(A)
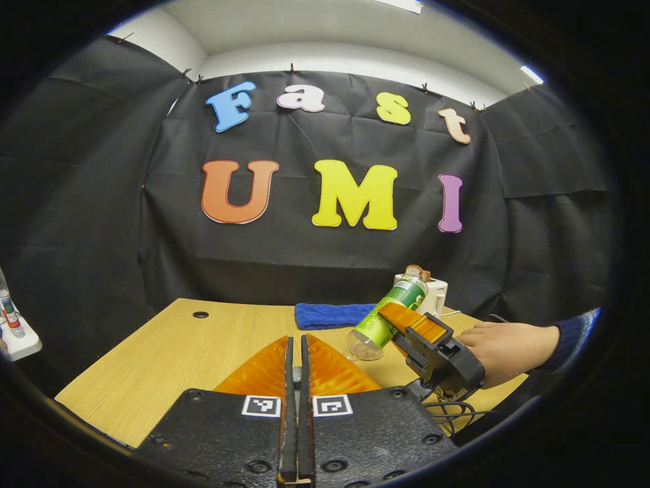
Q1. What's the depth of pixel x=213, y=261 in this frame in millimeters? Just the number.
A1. 716

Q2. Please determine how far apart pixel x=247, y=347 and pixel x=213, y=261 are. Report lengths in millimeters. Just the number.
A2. 417

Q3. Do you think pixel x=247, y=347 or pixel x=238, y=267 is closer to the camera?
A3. pixel x=247, y=347

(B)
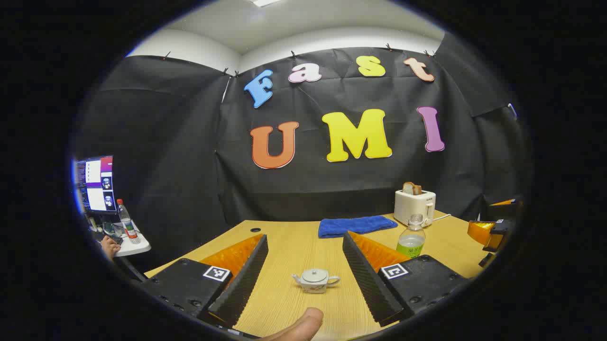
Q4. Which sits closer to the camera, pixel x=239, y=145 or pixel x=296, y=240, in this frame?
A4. pixel x=296, y=240

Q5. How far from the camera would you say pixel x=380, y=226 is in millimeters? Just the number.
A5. 528

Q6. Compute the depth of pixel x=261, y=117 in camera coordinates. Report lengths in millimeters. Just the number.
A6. 874

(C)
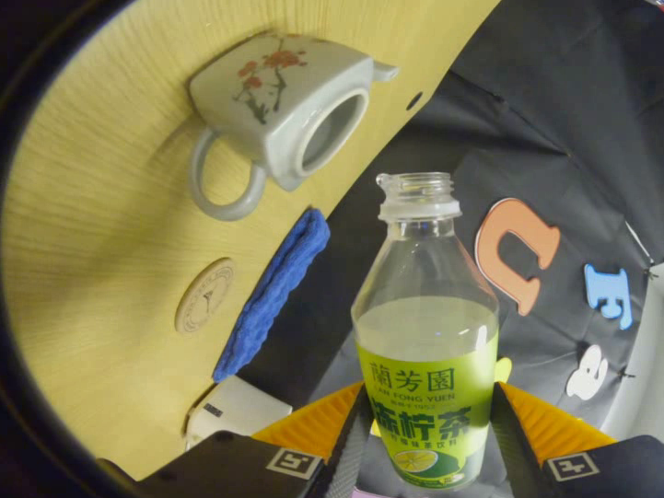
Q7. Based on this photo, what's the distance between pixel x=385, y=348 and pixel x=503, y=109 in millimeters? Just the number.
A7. 991

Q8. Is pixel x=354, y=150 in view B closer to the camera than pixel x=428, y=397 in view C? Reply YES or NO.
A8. NO

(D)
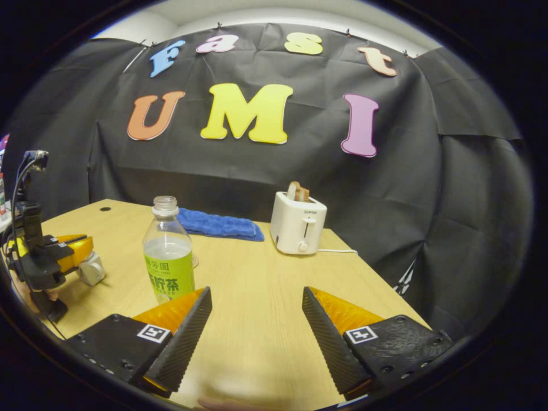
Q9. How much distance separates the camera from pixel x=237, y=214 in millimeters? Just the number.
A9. 739

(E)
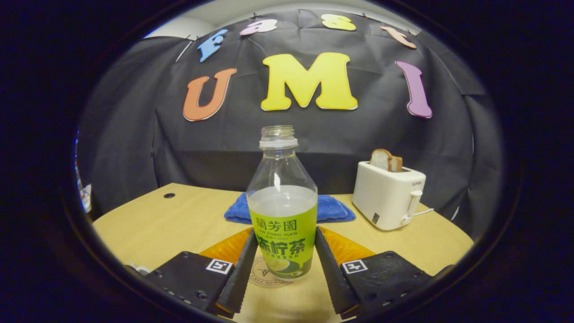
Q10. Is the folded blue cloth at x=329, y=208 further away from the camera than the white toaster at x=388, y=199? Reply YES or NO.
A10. YES

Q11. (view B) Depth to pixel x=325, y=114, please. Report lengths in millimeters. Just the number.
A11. 755

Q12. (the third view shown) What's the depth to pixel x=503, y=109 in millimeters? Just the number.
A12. 744

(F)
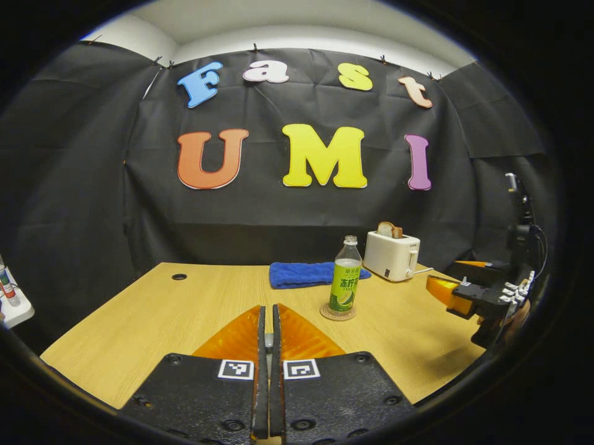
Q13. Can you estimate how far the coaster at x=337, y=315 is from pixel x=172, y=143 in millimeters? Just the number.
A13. 940

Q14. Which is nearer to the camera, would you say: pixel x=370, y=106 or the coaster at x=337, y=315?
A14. coaster at x=337, y=315

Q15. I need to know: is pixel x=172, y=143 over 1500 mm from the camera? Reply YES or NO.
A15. NO

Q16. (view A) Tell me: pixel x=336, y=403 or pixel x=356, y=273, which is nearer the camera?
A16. pixel x=336, y=403

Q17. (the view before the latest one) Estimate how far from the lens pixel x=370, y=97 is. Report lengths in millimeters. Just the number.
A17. 403

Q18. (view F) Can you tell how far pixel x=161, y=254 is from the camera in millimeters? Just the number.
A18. 691

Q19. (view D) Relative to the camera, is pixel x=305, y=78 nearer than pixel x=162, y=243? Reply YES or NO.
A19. NO

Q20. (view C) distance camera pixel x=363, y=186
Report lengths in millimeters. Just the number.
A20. 708

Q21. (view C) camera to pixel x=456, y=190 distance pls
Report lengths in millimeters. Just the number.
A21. 742

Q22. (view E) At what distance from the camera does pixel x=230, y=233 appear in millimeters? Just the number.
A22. 294

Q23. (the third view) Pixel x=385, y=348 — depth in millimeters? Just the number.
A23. 103

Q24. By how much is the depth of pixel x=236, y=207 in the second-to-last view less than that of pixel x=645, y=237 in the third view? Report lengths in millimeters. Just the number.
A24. 400

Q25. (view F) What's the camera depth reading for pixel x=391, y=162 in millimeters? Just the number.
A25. 750

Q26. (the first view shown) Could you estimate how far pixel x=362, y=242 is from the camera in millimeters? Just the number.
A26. 808

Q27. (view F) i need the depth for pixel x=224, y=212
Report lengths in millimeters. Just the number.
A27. 703

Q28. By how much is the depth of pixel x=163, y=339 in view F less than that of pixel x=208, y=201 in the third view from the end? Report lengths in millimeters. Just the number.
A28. 478

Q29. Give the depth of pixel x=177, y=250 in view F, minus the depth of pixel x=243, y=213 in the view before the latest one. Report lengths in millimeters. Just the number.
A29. 371

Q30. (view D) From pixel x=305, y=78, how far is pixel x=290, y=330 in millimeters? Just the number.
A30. 929

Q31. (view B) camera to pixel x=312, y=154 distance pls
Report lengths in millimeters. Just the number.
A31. 763

